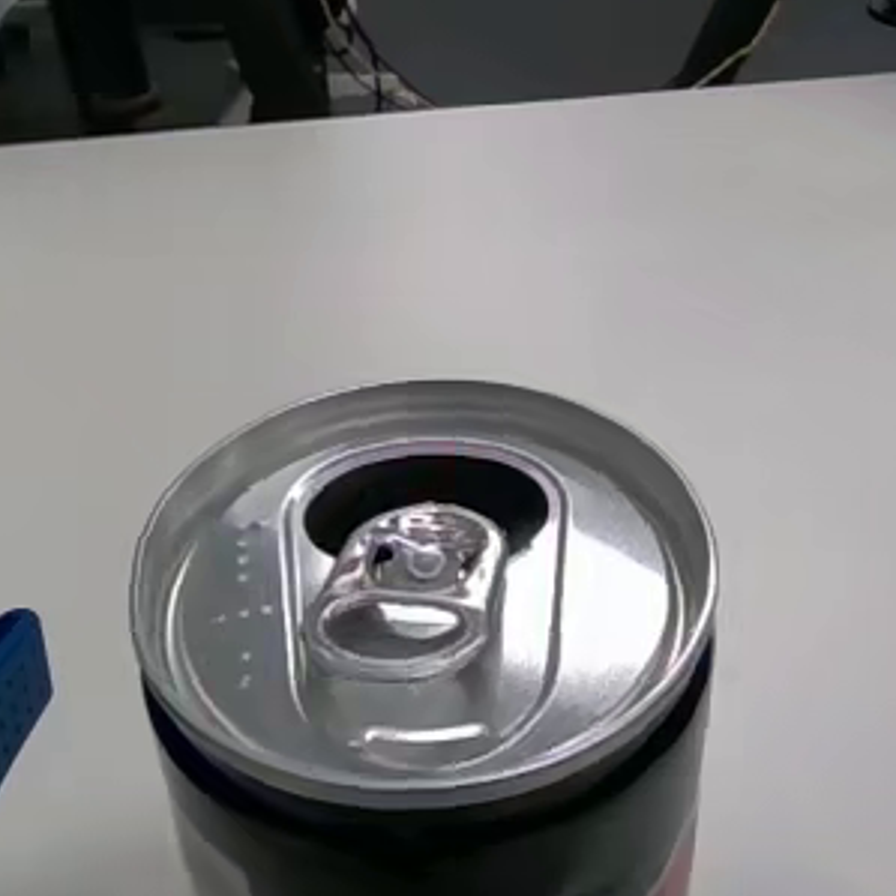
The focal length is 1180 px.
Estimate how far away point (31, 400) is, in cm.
29.8
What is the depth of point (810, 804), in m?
0.19
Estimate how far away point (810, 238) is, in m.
0.37
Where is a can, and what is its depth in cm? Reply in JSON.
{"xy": [430, 747], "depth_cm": 8.8}
